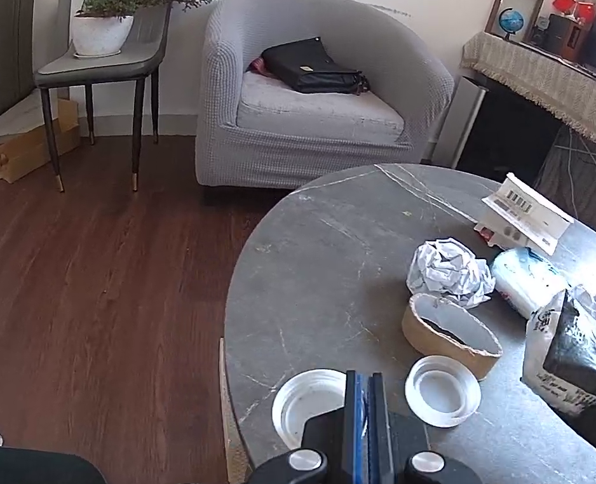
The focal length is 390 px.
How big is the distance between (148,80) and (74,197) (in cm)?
56.3

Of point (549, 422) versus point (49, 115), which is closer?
point (549, 422)

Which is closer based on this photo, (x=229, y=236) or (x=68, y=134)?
(x=229, y=236)

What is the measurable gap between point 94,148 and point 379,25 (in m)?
1.218

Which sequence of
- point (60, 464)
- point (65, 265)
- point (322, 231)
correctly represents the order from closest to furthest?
point (322, 231)
point (60, 464)
point (65, 265)

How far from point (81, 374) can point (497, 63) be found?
1717 millimetres

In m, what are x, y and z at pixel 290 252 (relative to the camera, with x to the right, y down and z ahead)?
(-0.005, 0.007, 0.267)

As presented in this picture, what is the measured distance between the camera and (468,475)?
0.063 metres

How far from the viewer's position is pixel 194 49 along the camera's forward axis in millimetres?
1392

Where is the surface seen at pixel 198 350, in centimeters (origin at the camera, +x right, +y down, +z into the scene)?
(-21.8, 22.5, 79.4)

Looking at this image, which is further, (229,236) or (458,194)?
(229,236)

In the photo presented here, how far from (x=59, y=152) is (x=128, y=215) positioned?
0.619 metres

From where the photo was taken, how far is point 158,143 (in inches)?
61.30

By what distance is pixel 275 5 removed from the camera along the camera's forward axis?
48.10 inches

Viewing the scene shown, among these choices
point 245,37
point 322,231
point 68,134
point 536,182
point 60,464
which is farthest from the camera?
point 536,182

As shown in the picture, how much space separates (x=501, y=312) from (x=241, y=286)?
0.592ft

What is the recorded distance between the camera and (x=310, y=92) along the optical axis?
1144mm

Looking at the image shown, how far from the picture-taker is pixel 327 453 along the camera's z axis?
0.264 feet

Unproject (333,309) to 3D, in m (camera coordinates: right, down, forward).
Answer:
(0.021, 0.040, 0.230)

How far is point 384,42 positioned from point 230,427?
47.63 inches

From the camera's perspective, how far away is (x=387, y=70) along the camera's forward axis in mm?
1159

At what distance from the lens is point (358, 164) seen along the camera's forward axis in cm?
112.6

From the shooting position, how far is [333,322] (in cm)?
22.1
